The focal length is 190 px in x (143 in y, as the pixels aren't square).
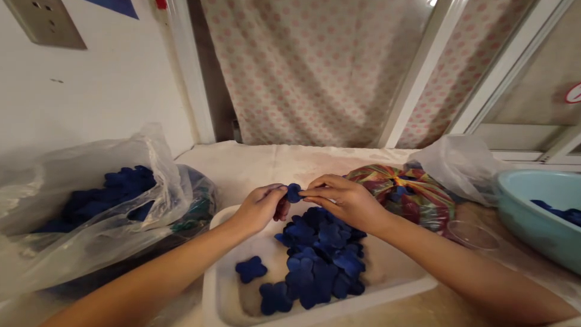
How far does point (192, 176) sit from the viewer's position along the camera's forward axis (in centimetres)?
39.4

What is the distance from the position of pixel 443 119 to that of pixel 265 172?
908 mm

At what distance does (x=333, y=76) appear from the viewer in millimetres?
733

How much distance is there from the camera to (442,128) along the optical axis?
919 mm

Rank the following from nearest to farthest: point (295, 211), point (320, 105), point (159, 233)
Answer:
1. point (159, 233)
2. point (295, 211)
3. point (320, 105)

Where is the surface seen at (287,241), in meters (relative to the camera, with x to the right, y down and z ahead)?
(-0.006, 0.175, 0.318)

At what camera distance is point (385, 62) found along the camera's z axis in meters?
0.69

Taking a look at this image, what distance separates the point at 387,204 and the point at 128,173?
0.54m

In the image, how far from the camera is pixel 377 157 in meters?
0.73

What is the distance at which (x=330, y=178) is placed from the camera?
260 mm

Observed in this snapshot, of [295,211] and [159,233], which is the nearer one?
[159,233]

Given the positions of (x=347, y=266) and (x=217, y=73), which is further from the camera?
(x=217, y=73)

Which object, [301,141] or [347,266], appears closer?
[347,266]

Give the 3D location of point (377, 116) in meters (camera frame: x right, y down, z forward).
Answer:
(0.391, -0.282, 0.849)

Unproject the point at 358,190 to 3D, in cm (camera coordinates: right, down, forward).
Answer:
(8.5, 4.5, 23.7)

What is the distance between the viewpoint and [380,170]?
444mm

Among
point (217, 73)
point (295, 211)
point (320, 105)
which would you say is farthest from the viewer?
point (320, 105)

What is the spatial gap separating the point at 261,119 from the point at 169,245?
714mm

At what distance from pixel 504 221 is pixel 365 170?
30.3 cm

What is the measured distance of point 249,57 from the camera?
26.34 inches

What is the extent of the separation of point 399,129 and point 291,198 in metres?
0.72

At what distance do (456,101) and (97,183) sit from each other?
1281mm

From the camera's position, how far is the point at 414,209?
345 millimetres
